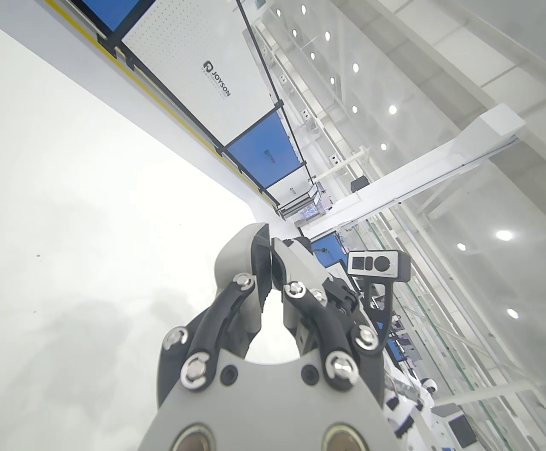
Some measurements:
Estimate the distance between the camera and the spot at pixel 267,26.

~4.67m

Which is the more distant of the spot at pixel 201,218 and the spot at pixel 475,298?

the spot at pixel 475,298

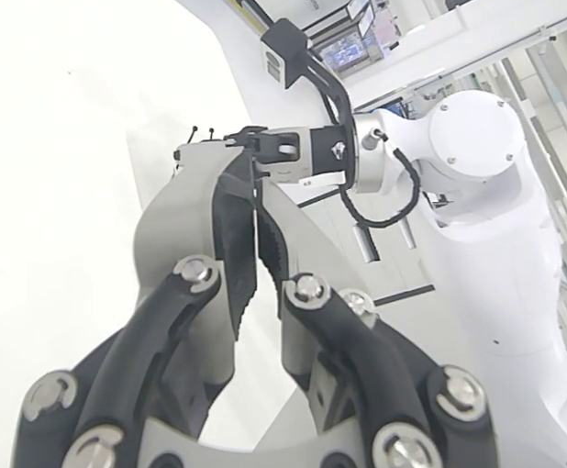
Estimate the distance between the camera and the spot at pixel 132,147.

~0.37m

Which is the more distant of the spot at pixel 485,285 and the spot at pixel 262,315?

the spot at pixel 262,315

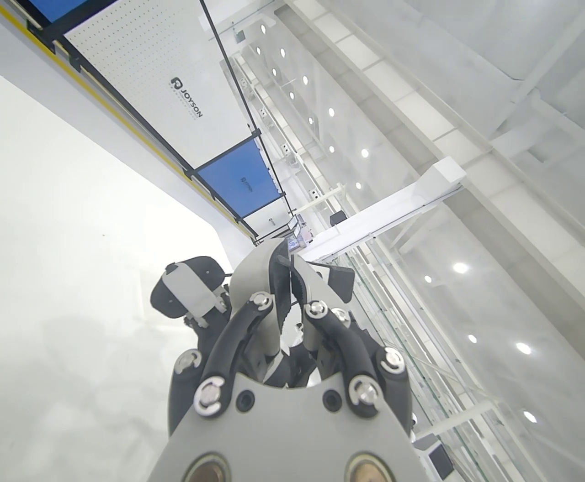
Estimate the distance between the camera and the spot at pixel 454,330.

~3.92m

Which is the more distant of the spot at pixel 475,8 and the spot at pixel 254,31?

the spot at pixel 254,31

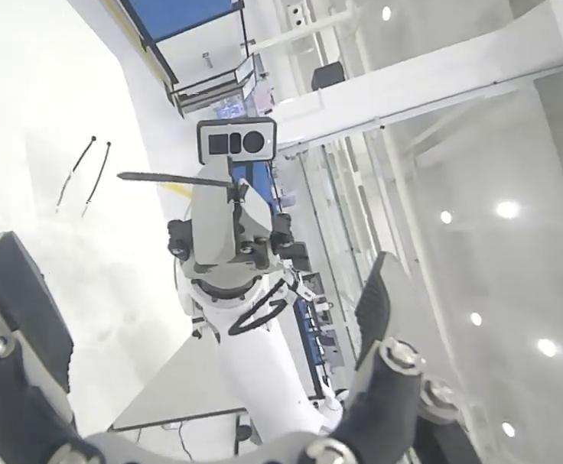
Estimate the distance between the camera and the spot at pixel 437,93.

~3.37m

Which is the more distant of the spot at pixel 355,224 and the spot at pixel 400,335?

the spot at pixel 355,224

